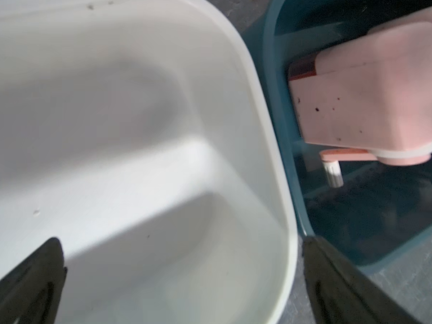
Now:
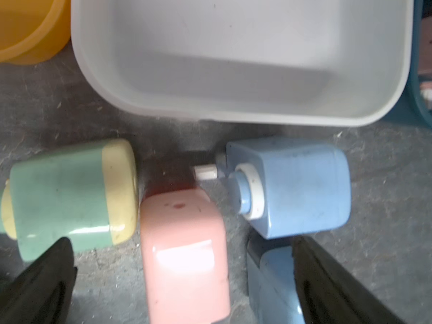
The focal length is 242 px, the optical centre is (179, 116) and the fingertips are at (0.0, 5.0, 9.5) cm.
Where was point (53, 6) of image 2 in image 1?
out of view
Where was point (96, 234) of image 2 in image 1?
out of view
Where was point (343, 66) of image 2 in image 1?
[223, 185]
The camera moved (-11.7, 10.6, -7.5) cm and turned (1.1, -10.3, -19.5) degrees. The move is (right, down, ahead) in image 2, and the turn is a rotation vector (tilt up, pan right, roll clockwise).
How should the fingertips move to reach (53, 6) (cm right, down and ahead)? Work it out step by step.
In image 1: out of view, so can't triangulate
Depth by eye ≈ 14.1 cm
Right of the camera ≈ -7.4 cm
Down from the camera ≈ -6.0 cm
From the fingertips = (right, down, depth) - fingertips = (-7.4, -6.0, 14.1) - (0.0, 5.0, 9.5) = (-7.4, -11.0, 4.6) cm
Would closing now pinch that exact spot? no
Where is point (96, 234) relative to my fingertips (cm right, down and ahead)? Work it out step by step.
In image 1: out of view, so can't triangulate
Depth by eye ≈ 13.5 cm
Right of the camera ≈ -4.7 cm
Down from the camera ≈ 6.2 cm
From the fingertips = (right, down, depth) - fingertips = (-4.7, 6.2, 13.5) - (0.0, 5.0, 9.5) = (-4.7, 1.2, 4.0) cm
Would closing now pinch that exact spot? no
